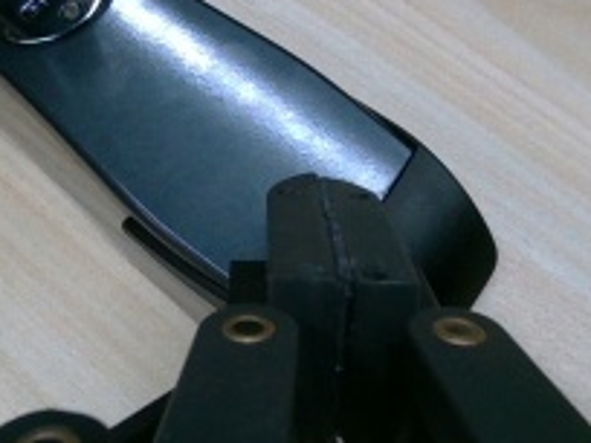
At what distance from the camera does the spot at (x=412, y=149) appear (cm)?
12.1 cm.
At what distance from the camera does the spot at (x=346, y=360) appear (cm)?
7.9 cm.
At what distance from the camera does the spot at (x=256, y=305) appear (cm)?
7.5 cm.
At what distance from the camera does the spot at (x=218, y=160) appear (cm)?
11.9 cm.
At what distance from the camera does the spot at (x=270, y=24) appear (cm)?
14.9 cm.
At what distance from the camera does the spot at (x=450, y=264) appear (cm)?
11.8 cm.
